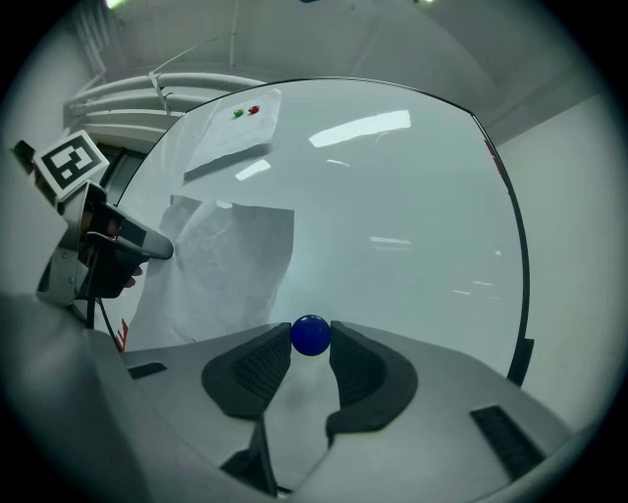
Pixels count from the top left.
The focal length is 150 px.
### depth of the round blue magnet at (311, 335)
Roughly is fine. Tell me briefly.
The camera is 0.10 metres from the round blue magnet at (311, 335).

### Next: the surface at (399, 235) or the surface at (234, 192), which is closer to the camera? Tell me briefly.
The surface at (399, 235), it seems.

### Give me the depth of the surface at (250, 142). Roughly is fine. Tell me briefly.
Somewhere near 0.21 metres.

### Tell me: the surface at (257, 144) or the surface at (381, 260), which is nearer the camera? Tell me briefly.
The surface at (381, 260).

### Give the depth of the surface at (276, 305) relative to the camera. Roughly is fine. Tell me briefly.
Somewhere near 0.14 metres.

